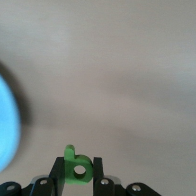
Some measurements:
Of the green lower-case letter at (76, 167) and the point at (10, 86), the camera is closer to the green lower-case letter at (76, 167).
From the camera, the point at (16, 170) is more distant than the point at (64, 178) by 4.9 inches.
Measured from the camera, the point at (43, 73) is 9.7 inches away.
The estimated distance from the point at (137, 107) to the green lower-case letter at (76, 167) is 5.1 inches.
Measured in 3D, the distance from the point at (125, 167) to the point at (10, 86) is 8.0 inches.
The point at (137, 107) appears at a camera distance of 9.9 inches.
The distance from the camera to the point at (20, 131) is 10.4 inches.
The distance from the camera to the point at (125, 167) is 10.6 inches.
